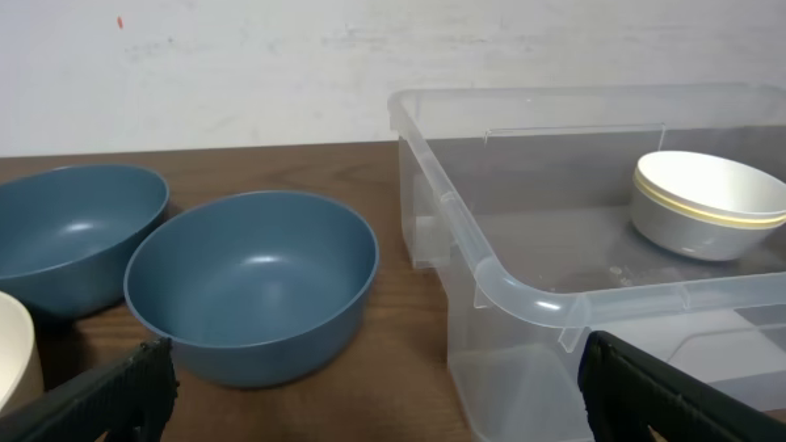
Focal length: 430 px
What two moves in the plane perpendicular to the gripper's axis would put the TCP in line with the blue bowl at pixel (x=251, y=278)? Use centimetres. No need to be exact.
Move 10 centimetres to the left and 13 centimetres down.

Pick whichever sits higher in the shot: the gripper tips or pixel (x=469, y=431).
In the shot, the gripper tips appear higher than pixel (x=469, y=431).

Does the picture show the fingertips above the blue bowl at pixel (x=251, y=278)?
No.

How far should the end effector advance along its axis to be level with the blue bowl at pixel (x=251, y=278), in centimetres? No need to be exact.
21 centimetres more.

